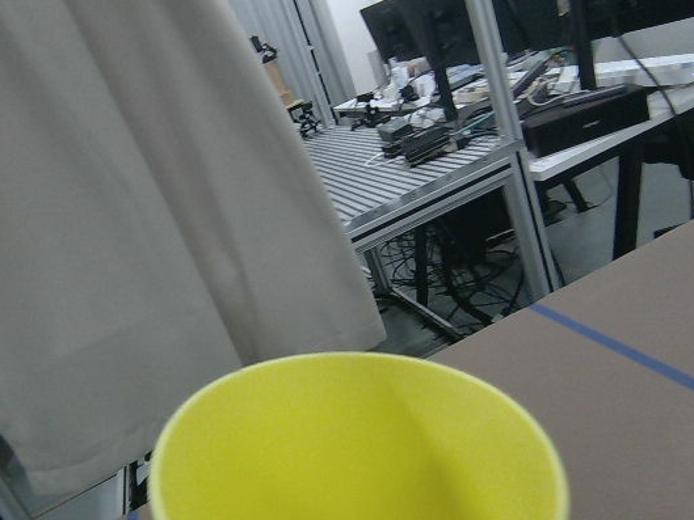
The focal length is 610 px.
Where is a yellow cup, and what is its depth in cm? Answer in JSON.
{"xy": [444, 482], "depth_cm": 14.7}
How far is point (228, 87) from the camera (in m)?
1.003
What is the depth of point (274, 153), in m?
1.042
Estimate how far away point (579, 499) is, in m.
0.364
